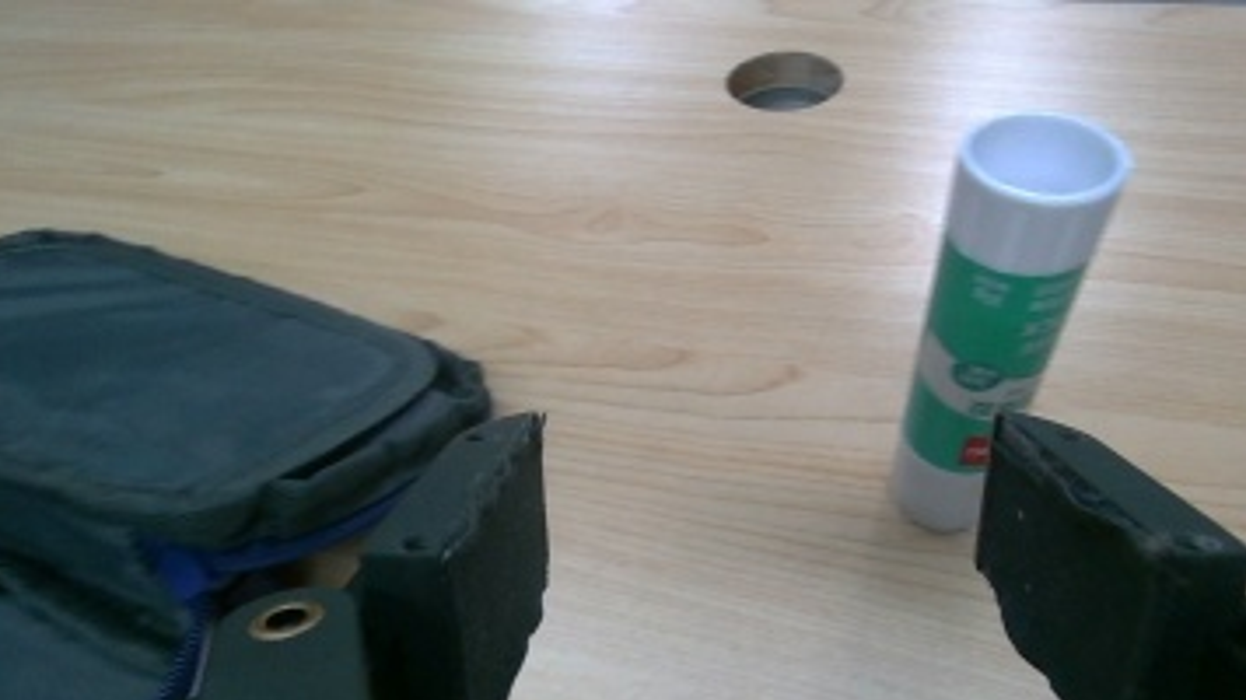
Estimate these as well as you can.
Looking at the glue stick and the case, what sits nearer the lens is the glue stick.
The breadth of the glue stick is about 1 inch.
